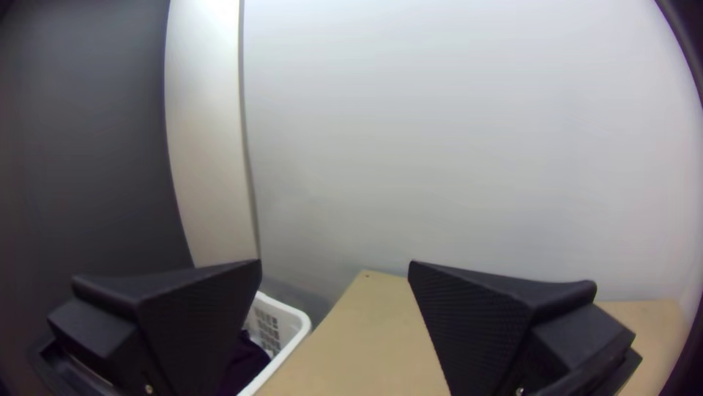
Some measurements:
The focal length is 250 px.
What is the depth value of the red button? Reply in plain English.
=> I don't see the red button anywhere in the frame.
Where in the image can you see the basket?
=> (288,347)
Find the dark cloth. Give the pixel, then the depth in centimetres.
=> (248,360), 43 centimeters
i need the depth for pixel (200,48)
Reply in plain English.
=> 70 centimeters or so.
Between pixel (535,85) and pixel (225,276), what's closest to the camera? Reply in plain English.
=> That would be pixel (225,276).
